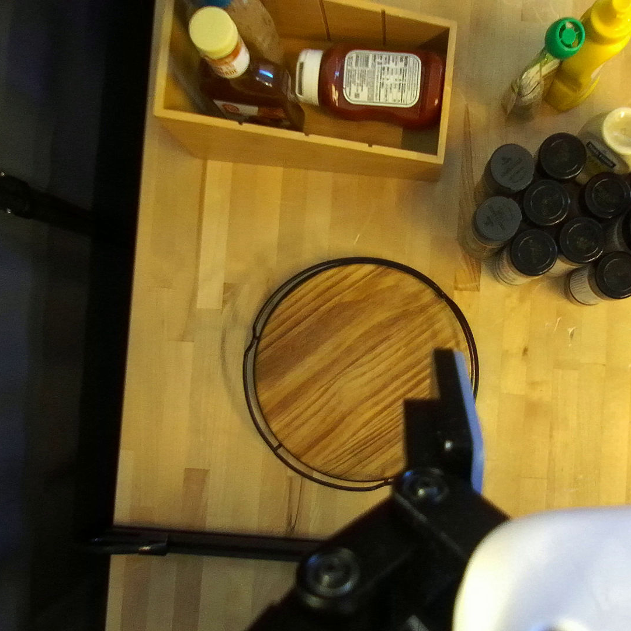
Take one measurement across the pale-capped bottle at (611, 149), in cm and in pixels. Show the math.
Physical size ≈ 5.7 cm
Endpoints: (604, 112), (617, 173)
Apparent size = √((617 - 604)² + (173 - 112)²) = 62 px
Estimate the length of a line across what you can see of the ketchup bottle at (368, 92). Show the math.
Physical size ≈ 6.8 cm
Endpoints: (366, 119), (372, 49)
Apparent size = √((372 - 366)² + (119 - 49)²) = 70 px
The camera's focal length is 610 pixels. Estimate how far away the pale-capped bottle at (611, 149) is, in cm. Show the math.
Distance = focal length × physical size / apparent size = 610 × 5.7 / 62 = 56.1 cm
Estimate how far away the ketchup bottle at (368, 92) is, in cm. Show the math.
Distance = focal length × physical size / apparent size = 610 × 6.8 / 70 = 59.3 cm
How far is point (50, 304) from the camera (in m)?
0.779
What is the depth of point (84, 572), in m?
0.880
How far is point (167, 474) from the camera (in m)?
0.673
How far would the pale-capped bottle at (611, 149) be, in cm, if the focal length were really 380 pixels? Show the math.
Distance = focal length × physical size / apparent size = 380 × 5.7 / 62 = 34.9 cm
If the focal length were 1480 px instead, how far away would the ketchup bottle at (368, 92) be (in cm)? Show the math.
Distance = focal length × physical size / apparent size = 1480 × 6.8 / 70 = 143.8 cm
